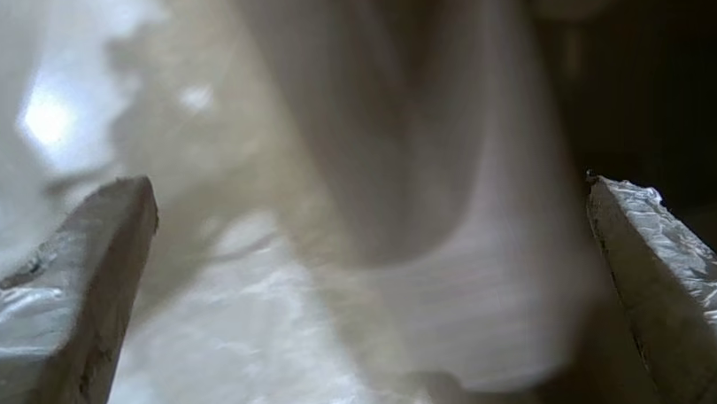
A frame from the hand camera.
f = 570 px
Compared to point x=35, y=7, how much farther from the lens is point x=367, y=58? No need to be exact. 74 mm
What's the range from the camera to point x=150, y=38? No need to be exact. 448 mm
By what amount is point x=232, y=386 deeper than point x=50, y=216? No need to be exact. 72 mm
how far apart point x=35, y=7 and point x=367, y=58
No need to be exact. 262 mm
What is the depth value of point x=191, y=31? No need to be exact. 455 mm
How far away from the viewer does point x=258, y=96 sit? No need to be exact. 482 mm
